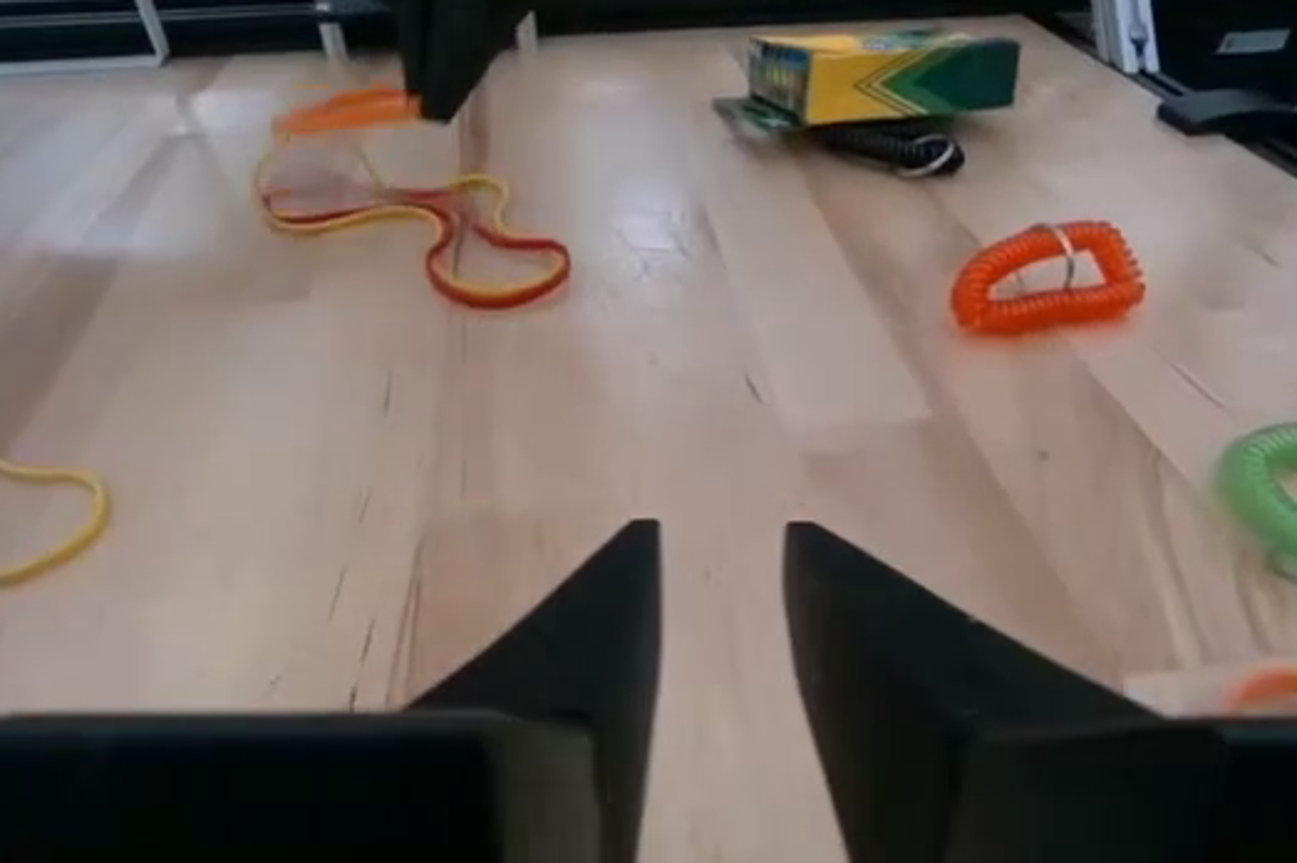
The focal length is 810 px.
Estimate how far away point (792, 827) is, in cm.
13.6
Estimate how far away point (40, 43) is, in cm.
44.0
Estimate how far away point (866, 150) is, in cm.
33.2
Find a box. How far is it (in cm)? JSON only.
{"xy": [841, 78], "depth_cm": 32.4}
